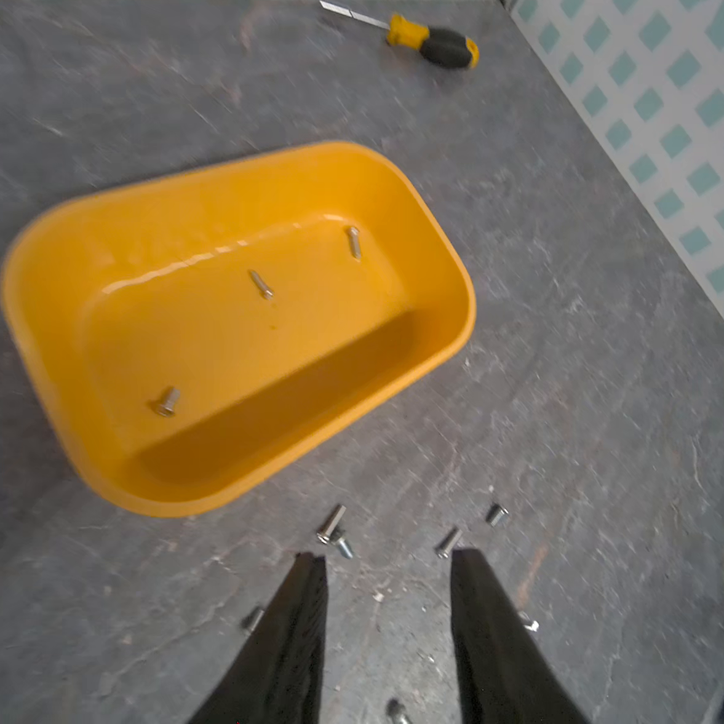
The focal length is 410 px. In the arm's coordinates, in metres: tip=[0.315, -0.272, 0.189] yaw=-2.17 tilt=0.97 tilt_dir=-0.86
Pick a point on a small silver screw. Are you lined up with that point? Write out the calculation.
Small silver screw: at (325, 530)
Going straight down, the gripper lands at: (278, 564)
Gap right in the image ≈ 0.027 m
Gap up in the image ≈ 0.017 m
Image right, in the arm's axes = (cos(yaw), sin(yaw)) = (cos(-2.17), sin(-2.17)) = (-0.564, -0.826)
Image up, in the arm's axes = (-sin(yaw), cos(yaw)) = (0.826, -0.564)
Move = gap right * image right + gap up * image up = 0.027 * (-0.564, -0.826) + 0.017 * (0.826, -0.564) = (-0.001, -0.032) m
Target = tip + move = (0.315, -0.272) + (-0.001, -0.032) = (0.314, -0.304) m
Distance to move = sqrt((-0.001)^2 + (-0.032)^2) = 0.032 m
Lined up (within 0.02 m)? 0.032 >= 0.02, so no
